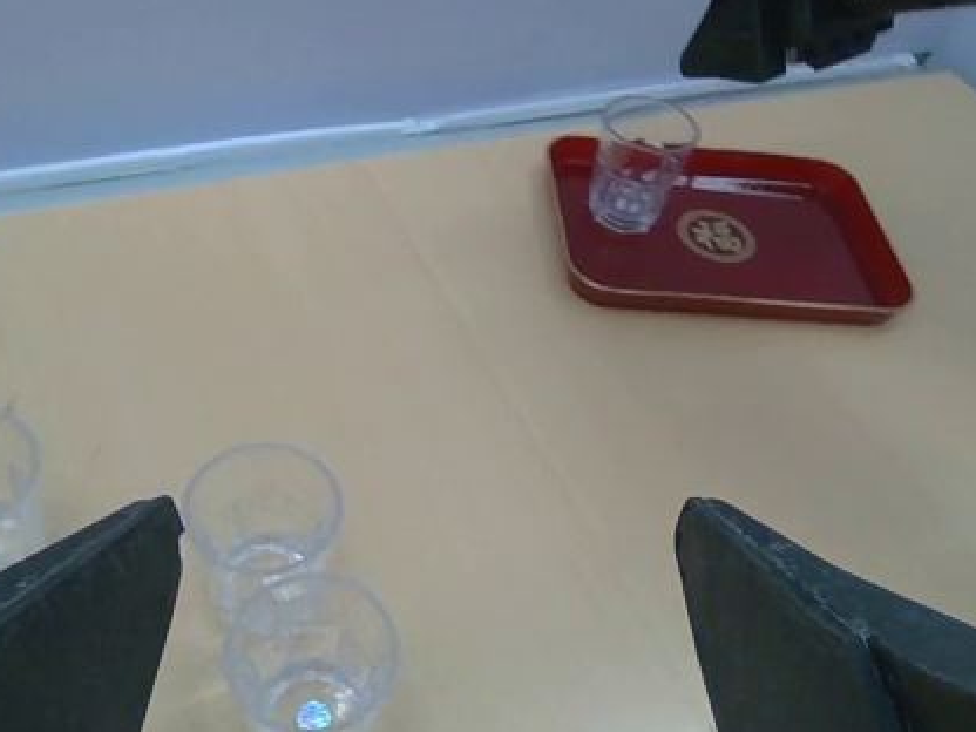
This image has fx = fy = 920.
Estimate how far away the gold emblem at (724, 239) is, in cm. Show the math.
True size ≈ 5.5 cm
Opposite edges: (678, 224), (753, 249)
Size in pixels = √((753 - 678)² + (249 - 224)²) = 79 px
Depth = focal length × true size / size in pixels = 920 × 5.5 / 79 = 64.1 cm
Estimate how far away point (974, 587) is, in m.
0.48
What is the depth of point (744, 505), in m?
0.49
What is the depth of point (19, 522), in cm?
40.8
